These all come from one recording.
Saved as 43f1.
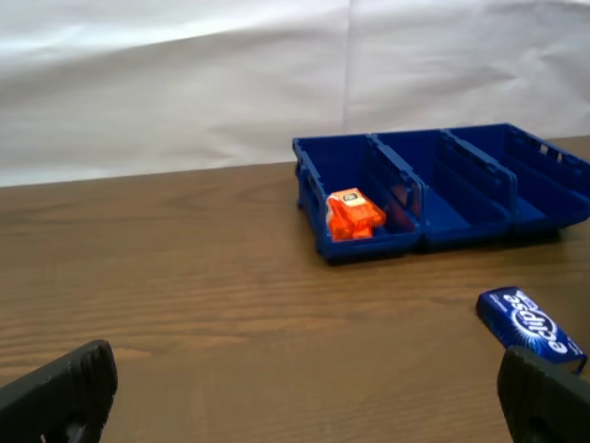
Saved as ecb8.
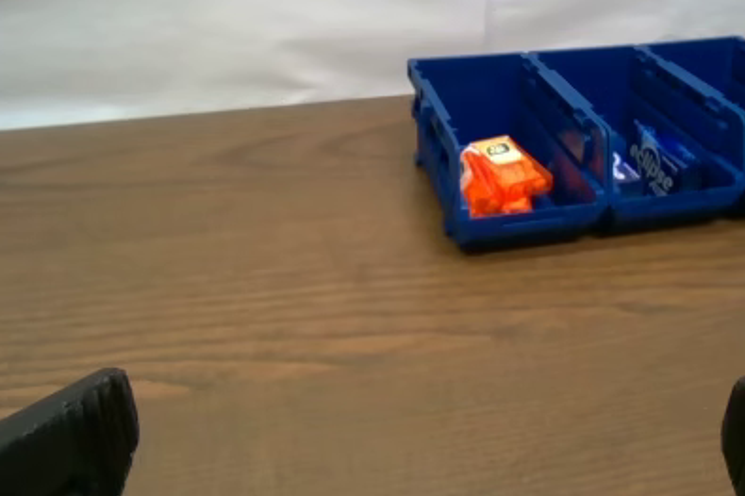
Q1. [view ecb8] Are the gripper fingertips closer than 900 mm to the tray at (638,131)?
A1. yes

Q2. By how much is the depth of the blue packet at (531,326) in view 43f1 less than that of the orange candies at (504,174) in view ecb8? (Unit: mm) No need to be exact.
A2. 111 mm

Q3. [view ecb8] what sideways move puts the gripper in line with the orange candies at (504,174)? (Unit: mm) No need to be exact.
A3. right by 39 mm

